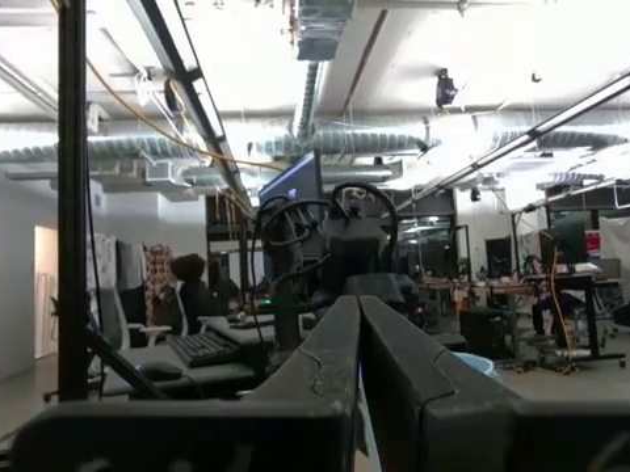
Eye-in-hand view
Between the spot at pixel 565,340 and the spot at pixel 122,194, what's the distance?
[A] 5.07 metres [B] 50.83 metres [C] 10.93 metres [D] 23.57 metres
[A] 5.07 metres
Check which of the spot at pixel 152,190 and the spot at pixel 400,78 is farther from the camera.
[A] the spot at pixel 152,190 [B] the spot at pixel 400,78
[A] the spot at pixel 152,190
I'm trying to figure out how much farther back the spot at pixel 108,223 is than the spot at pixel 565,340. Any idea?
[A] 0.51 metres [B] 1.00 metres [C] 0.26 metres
[B] 1.00 metres
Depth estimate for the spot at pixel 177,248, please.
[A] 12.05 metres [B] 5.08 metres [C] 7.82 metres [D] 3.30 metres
[B] 5.08 metres
